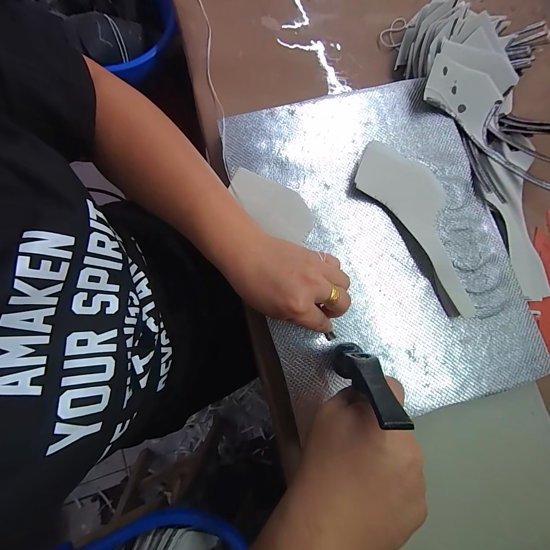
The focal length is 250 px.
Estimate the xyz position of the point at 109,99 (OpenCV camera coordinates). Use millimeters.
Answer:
(-144, -153, 221)

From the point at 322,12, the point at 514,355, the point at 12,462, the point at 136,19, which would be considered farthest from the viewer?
the point at 136,19

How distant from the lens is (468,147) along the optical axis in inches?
13.18

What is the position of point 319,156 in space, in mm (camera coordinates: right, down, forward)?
(57, -150, 321)

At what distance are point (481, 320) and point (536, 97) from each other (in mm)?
508

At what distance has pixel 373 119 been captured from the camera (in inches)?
13.10

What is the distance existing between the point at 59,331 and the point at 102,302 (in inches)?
1.21

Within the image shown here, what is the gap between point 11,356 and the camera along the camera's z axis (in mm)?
150

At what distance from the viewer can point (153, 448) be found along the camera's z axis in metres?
0.897

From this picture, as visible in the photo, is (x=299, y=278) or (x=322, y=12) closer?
(x=299, y=278)

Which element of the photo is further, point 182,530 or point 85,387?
point 182,530

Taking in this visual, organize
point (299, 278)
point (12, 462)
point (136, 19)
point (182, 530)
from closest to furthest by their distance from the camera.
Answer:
point (12, 462) < point (299, 278) < point (182, 530) < point (136, 19)

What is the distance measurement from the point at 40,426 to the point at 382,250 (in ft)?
1.078

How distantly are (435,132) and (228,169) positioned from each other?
27.3cm

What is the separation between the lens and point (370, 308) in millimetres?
294

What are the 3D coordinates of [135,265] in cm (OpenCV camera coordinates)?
(-14.3, -1.0, 25.9)

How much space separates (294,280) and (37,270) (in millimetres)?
174

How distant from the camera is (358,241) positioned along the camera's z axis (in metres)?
0.305

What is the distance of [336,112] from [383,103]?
0.210ft

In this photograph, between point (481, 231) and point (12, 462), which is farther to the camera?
point (481, 231)

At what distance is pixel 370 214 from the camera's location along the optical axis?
1.023 feet

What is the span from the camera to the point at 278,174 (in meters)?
0.315

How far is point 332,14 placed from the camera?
1.264ft
